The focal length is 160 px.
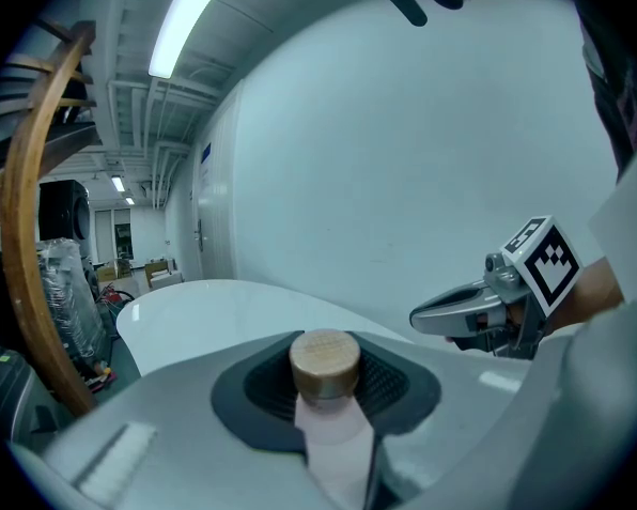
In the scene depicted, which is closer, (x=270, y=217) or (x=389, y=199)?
(x=389, y=199)

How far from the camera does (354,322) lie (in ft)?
1.386

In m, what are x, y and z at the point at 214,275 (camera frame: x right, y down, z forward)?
(-0.886, 0.174, 1.234)

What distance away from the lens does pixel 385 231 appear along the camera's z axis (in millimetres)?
409

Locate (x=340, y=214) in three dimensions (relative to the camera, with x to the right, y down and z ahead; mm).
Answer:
(67, -124, 481)

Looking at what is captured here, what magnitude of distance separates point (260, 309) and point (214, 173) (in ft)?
3.723

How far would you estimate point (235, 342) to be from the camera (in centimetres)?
33.6

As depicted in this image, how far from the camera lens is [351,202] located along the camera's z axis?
454 millimetres

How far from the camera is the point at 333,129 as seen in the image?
1.453 feet

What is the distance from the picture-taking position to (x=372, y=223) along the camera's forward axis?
1.399 ft

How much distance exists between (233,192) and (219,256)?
0.501 metres

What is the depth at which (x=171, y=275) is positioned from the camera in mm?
2458

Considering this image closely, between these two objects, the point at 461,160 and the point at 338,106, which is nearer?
the point at 461,160

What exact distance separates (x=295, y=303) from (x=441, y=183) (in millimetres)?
552

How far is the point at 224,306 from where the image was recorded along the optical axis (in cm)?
50.1

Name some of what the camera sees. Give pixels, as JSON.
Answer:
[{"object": "round wooden cap", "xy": [324, 361]}]

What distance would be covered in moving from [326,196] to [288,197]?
18.0cm

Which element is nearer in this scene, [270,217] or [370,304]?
[370,304]
